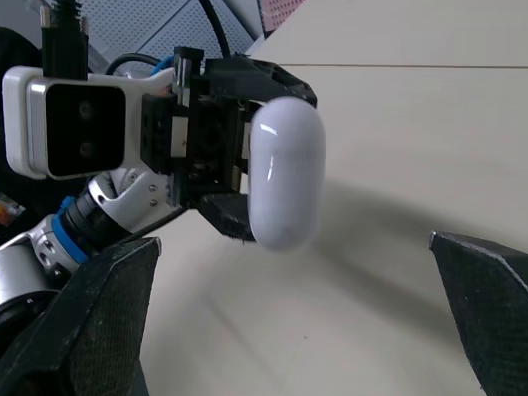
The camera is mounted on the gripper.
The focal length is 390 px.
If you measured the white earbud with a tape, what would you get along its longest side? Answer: ~4.3 centimetres
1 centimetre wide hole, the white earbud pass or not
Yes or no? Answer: No
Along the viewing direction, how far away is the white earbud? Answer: ~10.3 centimetres
